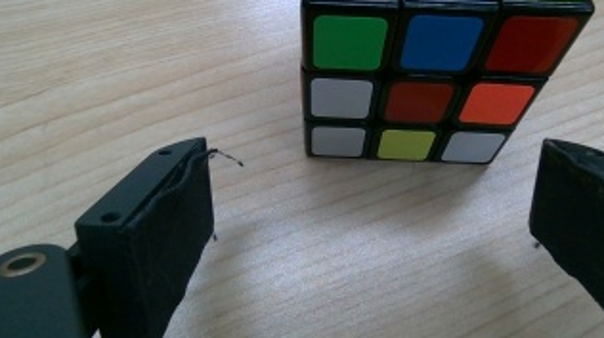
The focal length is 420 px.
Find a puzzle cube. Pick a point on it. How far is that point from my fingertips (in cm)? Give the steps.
Where the fingertips would meet: at (365, 182), depth ≈ 11.4 cm
Puzzle cube: at (438, 48), depth ≈ 7.8 cm
Ahead = object depth − fingertip depth = 7.8 − 11.4 = -3.6 cm
Right of the fingertips ≈ 1.1 cm
Down from the fingertips ≈ -2.7 cm
Straight-line distance = √(ahead² + right² + down²) = √((-3.6)² + 1.1² + (-2.7)²) = 4.6 cm
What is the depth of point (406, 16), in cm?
7.3
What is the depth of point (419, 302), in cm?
10.3
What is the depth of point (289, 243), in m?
0.111
